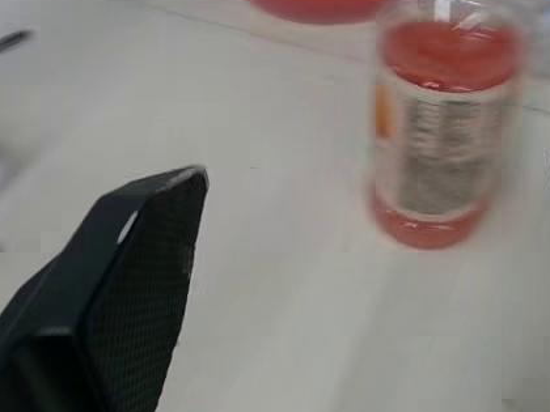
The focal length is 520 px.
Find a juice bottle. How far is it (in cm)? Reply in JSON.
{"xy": [452, 42], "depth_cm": 18.2}
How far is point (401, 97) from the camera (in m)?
0.20
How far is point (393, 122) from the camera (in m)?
0.21
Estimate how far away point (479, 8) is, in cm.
17.5
